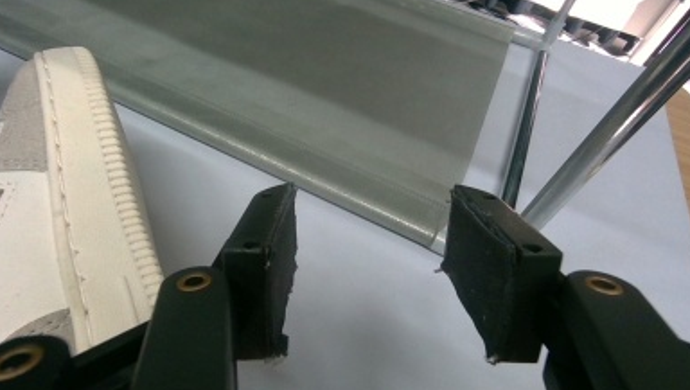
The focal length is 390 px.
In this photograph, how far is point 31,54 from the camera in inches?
9.25

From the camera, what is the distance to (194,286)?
2.65 inches

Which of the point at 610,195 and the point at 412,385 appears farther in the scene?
the point at 610,195

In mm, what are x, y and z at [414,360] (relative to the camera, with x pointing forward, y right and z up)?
(156, 28, -66)

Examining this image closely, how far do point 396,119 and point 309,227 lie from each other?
0.10 m

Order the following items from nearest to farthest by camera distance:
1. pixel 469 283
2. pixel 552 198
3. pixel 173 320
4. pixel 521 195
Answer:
pixel 173 320, pixel 469 283, pixel 552 198, pixel 521 195

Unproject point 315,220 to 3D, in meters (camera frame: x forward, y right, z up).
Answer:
(0.194, -0.015, -0.013)

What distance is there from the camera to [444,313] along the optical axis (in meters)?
0.17

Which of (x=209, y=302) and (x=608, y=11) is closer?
(x=209, y=302)

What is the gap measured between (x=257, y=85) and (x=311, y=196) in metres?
0.10

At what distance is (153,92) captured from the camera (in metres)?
0.23

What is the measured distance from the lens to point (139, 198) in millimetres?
115

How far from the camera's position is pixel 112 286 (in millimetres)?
94

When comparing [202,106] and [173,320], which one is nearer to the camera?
[173,320]

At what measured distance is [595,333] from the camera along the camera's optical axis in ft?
0.19

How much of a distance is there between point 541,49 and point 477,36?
58 millimetres

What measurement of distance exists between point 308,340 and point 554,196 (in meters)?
0.11

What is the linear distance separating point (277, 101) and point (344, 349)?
157 mm

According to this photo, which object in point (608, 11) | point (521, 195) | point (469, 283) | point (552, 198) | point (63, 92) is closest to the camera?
point (469, 283)

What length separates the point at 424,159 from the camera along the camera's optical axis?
23.3cm

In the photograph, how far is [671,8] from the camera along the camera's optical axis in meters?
1.71

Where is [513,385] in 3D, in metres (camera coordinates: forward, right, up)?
(0.156, 0.067, -0.076)

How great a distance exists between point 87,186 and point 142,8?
24.8 centimetres
